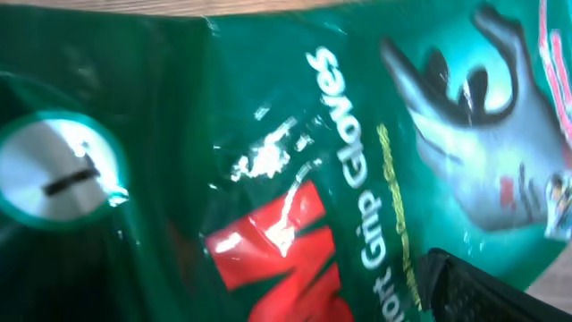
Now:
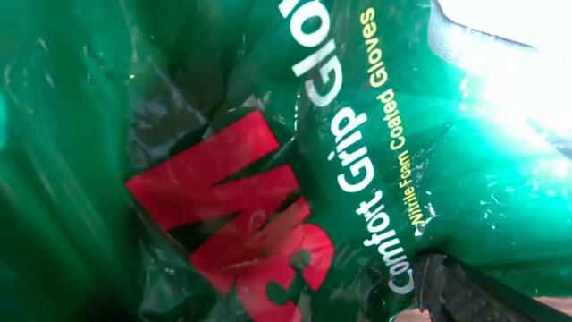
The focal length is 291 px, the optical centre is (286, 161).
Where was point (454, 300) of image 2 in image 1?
on the gripper
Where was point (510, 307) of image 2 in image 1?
on the gripper
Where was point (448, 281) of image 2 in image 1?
on the gripper
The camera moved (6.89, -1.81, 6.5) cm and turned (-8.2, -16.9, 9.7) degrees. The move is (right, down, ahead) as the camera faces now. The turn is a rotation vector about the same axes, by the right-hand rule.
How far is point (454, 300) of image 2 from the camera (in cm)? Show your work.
Same point in image 1: it moves with the camera, so can't triangulate
Estimated depth ≈ 8.0 cm
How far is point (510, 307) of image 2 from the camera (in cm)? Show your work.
Same point in image 1: it moves with the camera, so can't triangulate
Estimated depth ≈ 6.1 cm
